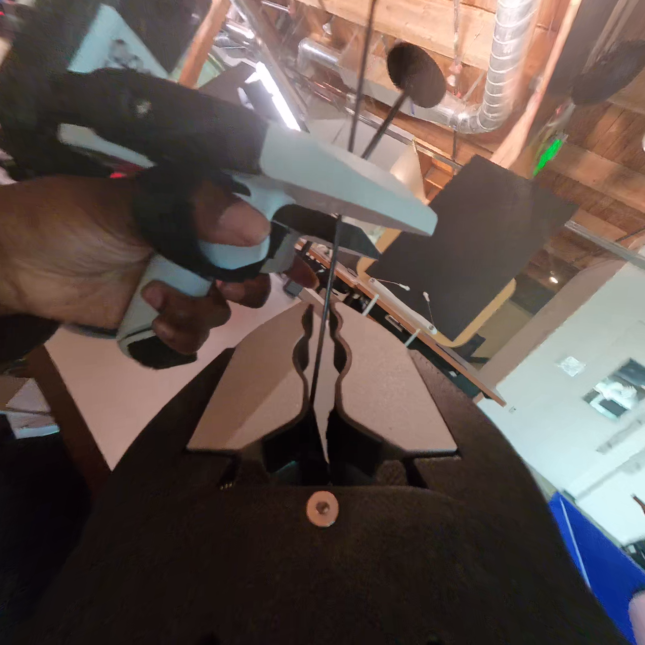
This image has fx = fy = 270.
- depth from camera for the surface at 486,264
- 0.657 metres
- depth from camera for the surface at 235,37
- 4.331 metres
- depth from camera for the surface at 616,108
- 2.634 metres
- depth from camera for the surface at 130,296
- 0.124 metres
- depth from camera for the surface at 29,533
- 0.149 metres
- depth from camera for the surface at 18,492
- 0.161 metres
